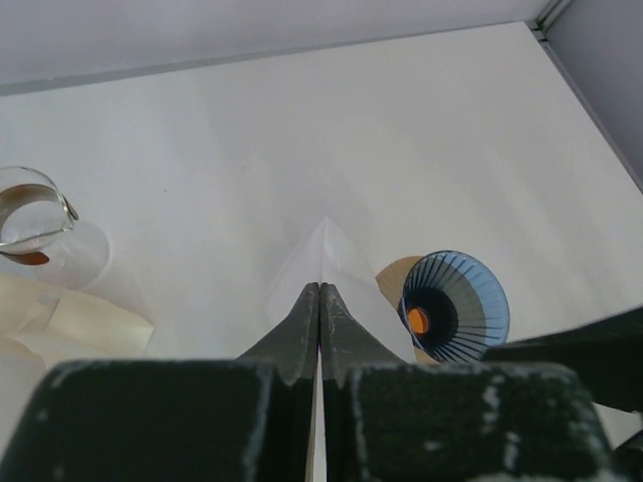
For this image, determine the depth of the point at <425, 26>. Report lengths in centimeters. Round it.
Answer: Depth: 71 centimeters.
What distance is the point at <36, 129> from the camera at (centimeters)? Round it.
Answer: Roughly 47 centimeters from the viewpoint.
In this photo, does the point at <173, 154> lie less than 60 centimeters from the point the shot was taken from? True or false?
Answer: true
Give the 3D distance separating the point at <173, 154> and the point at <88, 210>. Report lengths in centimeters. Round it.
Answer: approx 12 centimeters
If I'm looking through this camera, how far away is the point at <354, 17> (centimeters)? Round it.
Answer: Approximately 63 centimeters.
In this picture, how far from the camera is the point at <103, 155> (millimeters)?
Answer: That's 483 millimeters.
